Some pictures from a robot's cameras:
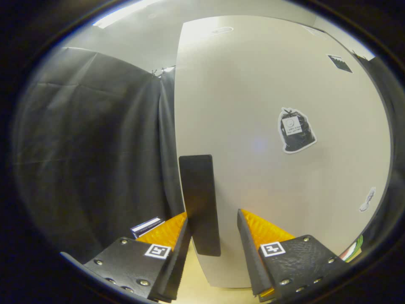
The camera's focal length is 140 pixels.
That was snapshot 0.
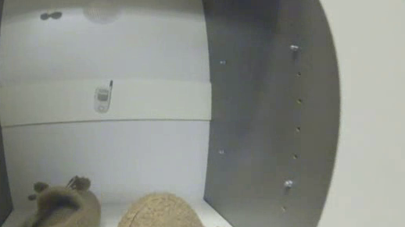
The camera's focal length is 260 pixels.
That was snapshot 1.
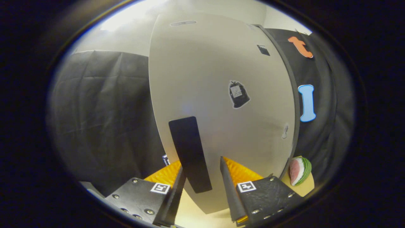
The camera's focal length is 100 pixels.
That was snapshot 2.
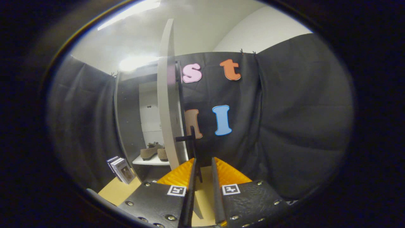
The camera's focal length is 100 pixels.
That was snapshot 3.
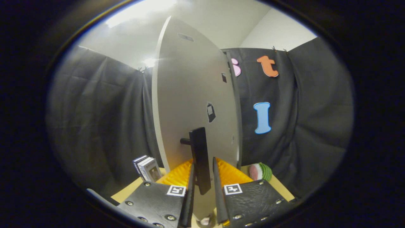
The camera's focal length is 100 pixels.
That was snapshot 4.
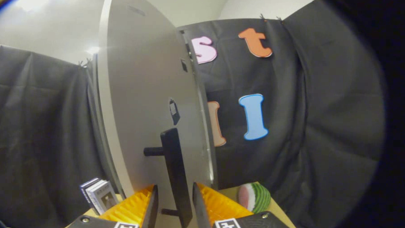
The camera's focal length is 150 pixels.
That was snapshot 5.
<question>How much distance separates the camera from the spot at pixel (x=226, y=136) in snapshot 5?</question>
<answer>922 mm</answer>
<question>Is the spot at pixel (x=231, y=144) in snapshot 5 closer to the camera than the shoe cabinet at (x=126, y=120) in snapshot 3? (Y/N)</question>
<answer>N</answer>
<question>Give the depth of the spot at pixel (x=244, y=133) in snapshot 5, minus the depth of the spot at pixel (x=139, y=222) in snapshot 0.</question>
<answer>238 mm</answer>
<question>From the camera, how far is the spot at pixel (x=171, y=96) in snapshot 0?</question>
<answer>958 mm</answer>
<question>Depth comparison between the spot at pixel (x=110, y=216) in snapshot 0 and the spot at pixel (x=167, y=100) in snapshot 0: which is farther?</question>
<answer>the spot at pixel (x=167, y=100) in snapshot 0</answer>
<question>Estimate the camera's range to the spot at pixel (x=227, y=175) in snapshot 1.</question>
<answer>379 mm</answer>
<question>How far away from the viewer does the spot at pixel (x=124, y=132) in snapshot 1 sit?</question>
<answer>388 mm</answer>
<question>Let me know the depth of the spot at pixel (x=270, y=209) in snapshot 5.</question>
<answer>510 mm</answer>
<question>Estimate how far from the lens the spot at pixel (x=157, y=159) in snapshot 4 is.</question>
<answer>992 mm</answer>
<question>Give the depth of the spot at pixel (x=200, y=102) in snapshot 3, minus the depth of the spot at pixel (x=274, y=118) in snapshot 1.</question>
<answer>657 mm</answer>
